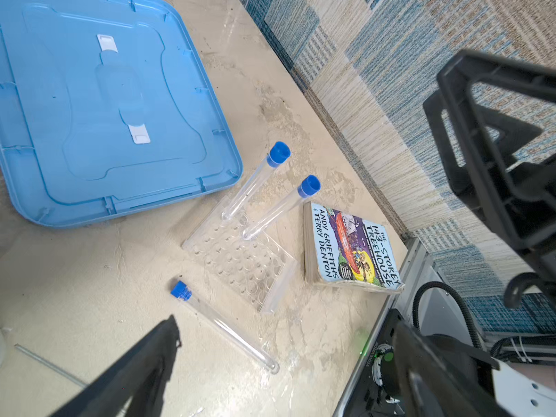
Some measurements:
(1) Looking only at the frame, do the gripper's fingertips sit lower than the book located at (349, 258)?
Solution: Yes
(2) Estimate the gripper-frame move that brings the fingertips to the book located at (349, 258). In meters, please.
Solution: 0.110 m right / 0.170 m down / 0.250 m forward
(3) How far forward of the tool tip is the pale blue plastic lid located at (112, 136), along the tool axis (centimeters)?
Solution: Around 23.2 cm
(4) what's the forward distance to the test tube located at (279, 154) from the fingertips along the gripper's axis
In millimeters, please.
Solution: Around 143 mm
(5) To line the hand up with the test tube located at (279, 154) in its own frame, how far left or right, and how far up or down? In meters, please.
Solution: 0.003 m left / 0.029 m up
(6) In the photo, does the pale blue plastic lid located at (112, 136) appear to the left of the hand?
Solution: Yes
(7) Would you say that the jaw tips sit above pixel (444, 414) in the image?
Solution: Yes
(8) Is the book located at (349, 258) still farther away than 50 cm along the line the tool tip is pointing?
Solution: No
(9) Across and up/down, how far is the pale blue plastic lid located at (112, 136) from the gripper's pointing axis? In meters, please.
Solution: 0.209 m left / 0.025 m up
